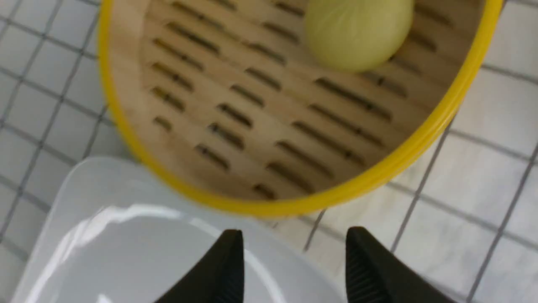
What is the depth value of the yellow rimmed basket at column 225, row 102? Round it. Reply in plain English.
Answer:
From the lens, the yellow rimmed basket at column 225, row 102 is about 25 cm away.
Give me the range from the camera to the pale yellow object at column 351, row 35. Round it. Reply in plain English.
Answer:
The camera is separated from the pale yellow object at column 351, row 35 by 20 cm.
